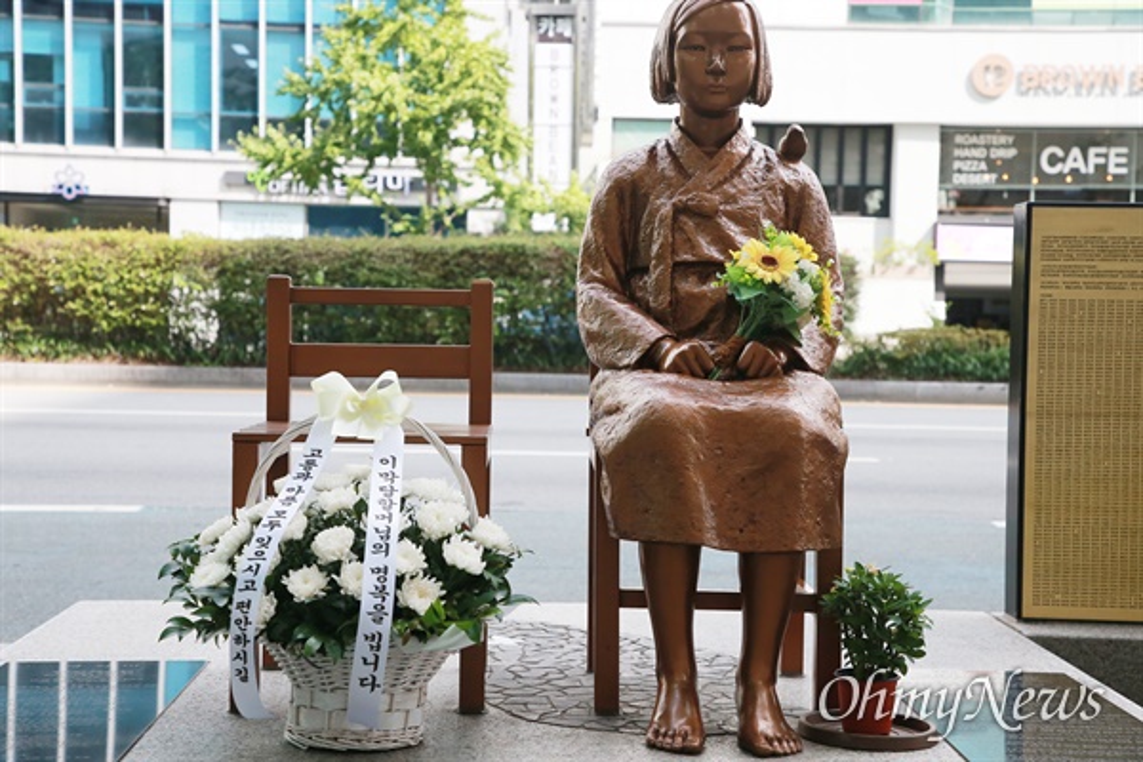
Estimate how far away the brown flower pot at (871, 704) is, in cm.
376.0
